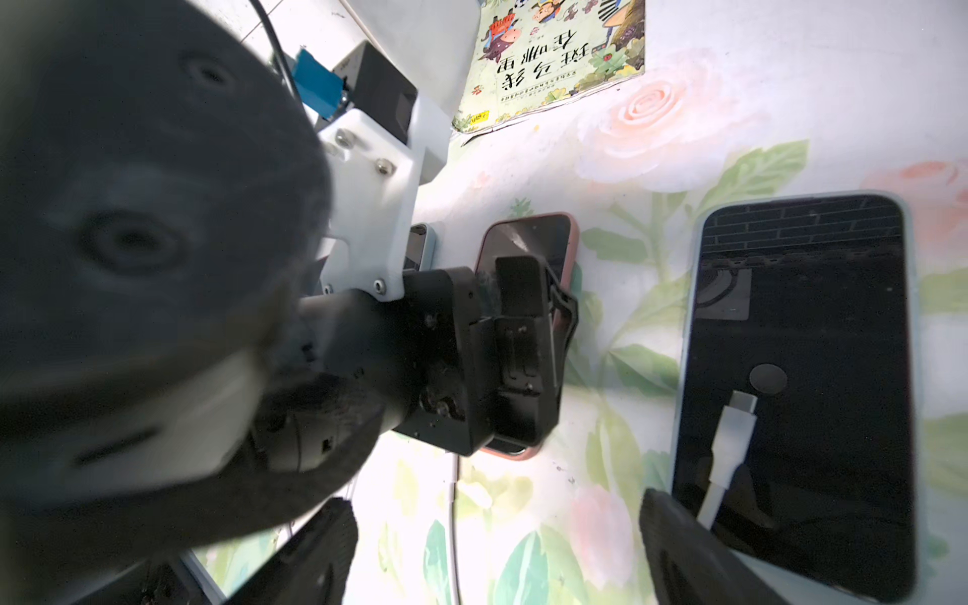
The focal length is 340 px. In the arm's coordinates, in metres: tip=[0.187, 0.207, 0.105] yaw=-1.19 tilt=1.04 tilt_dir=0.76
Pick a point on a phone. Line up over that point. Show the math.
Phone: pixel (542, 236)
Going straight down, the gripper lands at: (594, 504)
Offset right in the picture ≈ -0.011 m
Offset up in the picture ≈ 0.151 m
Picture right, in the arm's axes = (cos(yaw), sin(yaw)) = (cos(-1.19), sin(-1.19)) = (0.372, -0.928)
Picture up, in the arm's axes = (-sin(yaw), cos(yaw)) = (0.928, 0.372)
Move = offset right × picture right + offset up × picture up = -0.011 × (0.372, -0.928) + 0.151 × (0.928, 0.372) = (0.136, 0.066) m
Goal = tip + move = (0.187, 0.207) + (0.136, 0.066) = (0.323, 0.273) m
Distance to move = √(0.136² + 0.066²) = 0.151 m
Lined up before the move (within 0.02 m)? 0.151 ≥ 0.02, so no
